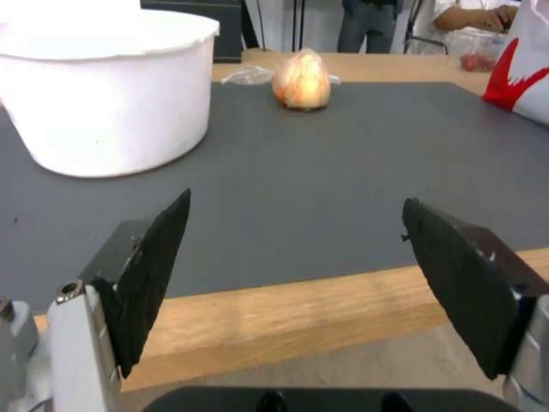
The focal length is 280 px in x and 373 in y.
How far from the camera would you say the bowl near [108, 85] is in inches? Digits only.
9
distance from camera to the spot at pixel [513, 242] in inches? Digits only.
9
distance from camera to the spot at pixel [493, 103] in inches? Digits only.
19
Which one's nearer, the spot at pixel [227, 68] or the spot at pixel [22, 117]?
spot at pixel [22, 117]
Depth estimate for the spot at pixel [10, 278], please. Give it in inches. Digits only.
7
